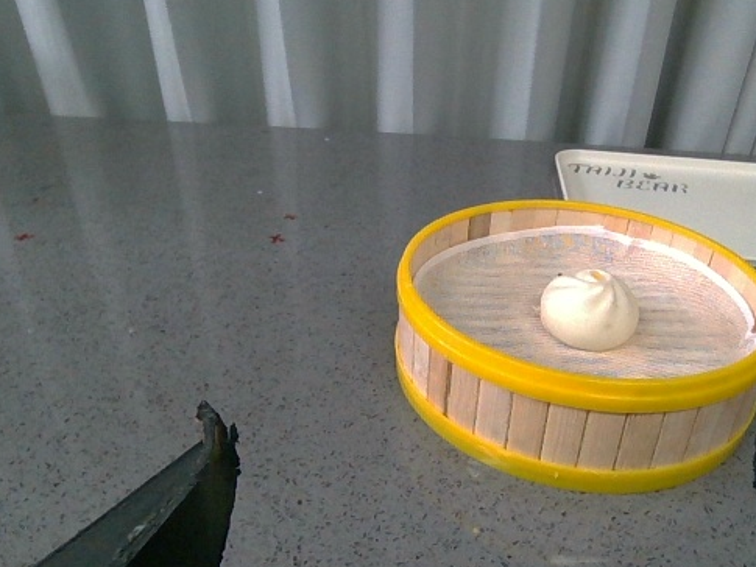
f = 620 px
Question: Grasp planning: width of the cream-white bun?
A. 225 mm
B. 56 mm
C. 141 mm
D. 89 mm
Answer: B

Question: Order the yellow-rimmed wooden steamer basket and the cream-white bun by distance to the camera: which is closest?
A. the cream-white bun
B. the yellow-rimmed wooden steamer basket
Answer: B

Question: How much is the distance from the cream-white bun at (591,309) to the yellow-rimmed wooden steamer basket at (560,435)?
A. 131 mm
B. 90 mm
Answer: B

